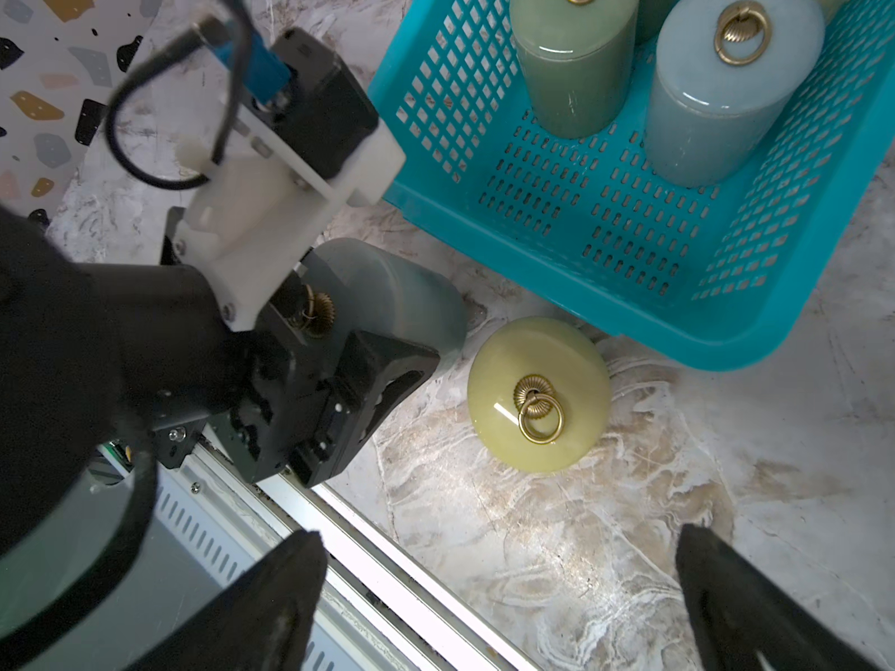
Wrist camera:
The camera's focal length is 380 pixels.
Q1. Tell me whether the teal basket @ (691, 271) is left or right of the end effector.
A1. right

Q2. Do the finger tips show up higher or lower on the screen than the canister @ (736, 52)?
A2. In the photo, the finger tips appear lower than the canister @ (736, 52).

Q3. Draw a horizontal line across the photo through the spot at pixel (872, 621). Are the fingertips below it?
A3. No.

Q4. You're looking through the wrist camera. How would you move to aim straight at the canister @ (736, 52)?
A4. Go 118 millimetres right and 122 millimetres up.

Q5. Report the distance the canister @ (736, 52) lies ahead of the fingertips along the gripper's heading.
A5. It's 170 millimetres.

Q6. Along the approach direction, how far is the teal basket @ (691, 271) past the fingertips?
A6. Estimated 200 millimetres.

